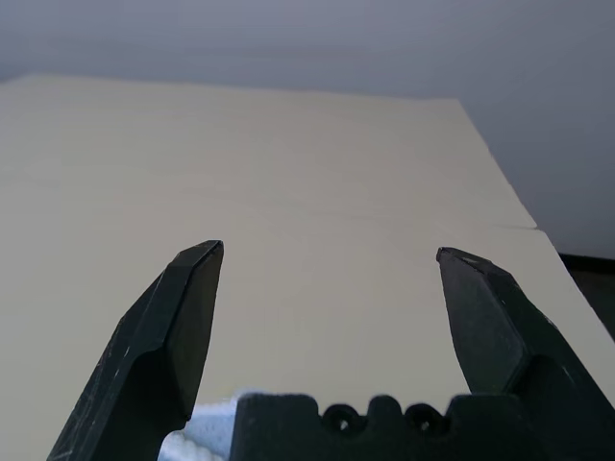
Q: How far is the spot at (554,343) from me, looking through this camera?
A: 7.7 centimetres
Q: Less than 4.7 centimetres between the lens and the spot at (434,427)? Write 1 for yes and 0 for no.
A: 0
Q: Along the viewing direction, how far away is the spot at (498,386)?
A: 8.4 centimetres
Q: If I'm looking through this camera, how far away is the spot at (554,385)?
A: 7.3 centimetres
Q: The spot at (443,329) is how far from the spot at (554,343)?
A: 20.1 centimetres
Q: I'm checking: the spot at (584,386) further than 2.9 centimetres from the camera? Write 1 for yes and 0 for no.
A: 1
